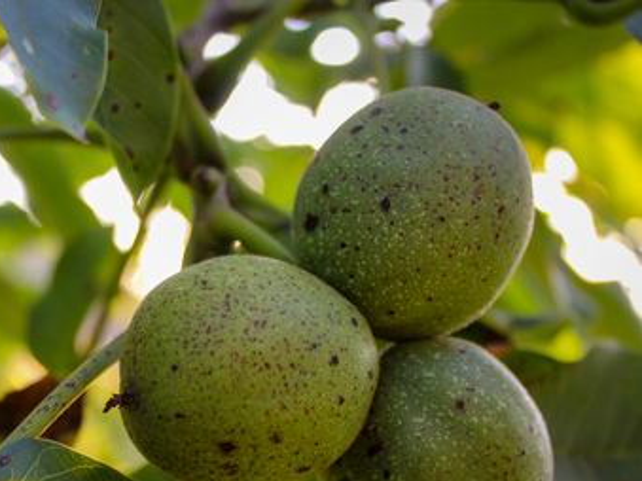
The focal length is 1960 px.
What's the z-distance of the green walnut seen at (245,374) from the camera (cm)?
35.6 centimeters
